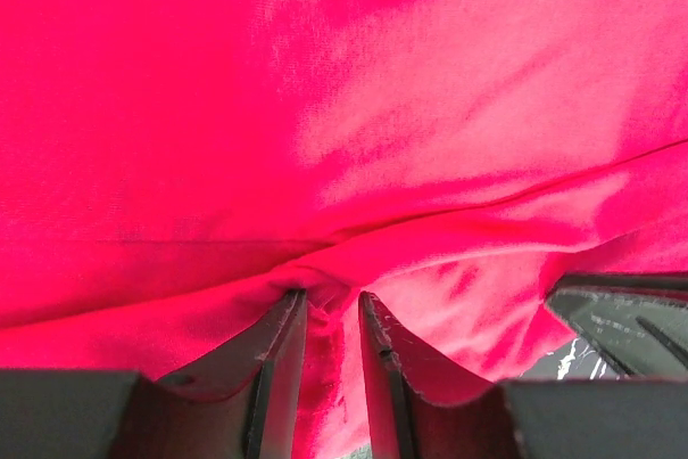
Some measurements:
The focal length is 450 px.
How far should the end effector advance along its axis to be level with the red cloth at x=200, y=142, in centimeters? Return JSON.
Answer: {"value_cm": 1.3}
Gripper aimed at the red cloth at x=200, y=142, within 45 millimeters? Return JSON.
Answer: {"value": false}
